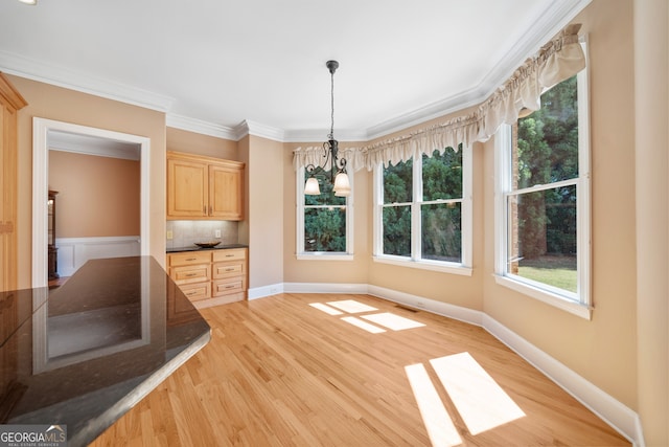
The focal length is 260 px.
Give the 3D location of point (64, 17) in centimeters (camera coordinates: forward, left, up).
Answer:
(209, 214, 163)

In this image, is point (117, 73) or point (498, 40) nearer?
point (498, 40)

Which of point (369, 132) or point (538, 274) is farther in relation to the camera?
point (369, 132)

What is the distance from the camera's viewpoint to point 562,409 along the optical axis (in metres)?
1.78

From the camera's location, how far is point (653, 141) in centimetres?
130

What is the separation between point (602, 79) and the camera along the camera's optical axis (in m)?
1.72

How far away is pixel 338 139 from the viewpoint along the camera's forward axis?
4.66 meters

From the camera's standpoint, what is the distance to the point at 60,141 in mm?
4750

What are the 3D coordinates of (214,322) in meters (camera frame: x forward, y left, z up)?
(3.28, 1.49, -1.24)

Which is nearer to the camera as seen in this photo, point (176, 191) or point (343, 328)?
point (343, 328)

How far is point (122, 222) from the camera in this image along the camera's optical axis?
546cm

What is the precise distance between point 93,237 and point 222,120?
3.68 m

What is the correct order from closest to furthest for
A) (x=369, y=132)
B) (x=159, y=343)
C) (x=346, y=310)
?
1. (x=159, y=343)
2. (x=346, y=310)
3. (x=369, y=132)

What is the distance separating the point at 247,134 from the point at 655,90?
434 centimetres

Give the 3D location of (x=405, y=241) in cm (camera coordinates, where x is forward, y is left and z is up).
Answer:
(410, -110, -28)

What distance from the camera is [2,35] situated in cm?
229

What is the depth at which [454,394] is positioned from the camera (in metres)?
1.95

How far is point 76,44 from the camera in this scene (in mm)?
2410

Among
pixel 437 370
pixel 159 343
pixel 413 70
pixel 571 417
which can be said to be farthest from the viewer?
pixel 413 70

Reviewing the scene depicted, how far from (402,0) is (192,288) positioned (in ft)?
13.2

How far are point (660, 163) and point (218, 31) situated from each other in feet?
9.96

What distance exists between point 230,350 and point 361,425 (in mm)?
1513

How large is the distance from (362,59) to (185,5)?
1535mm
